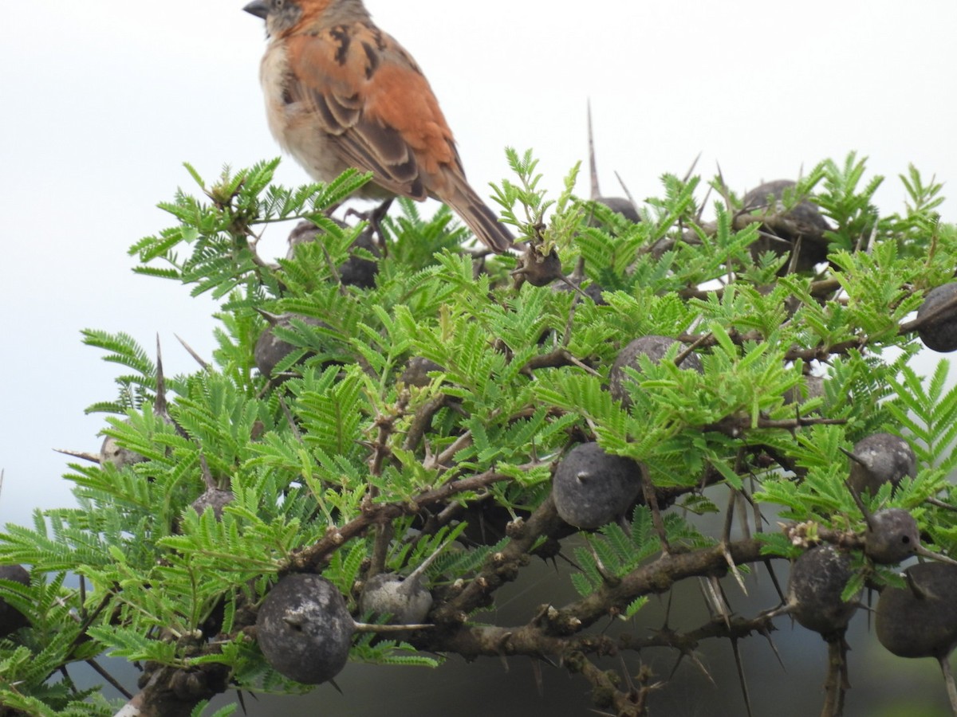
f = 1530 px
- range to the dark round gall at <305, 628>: 53 cm
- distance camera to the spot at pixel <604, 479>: 53 cm
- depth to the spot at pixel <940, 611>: 53 cm
